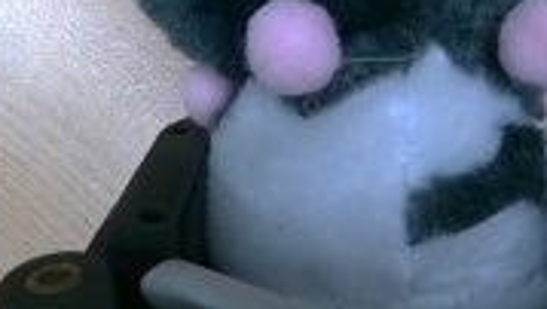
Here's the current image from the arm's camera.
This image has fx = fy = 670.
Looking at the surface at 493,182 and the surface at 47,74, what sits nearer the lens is the surface at 493,182.
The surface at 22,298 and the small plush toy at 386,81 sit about 41 mm from each other.
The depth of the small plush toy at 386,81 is 60 mm.
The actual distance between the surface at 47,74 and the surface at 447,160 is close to 109 mm.
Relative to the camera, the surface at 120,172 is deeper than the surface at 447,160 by 89 mm.
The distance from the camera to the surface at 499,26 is 61 mm.
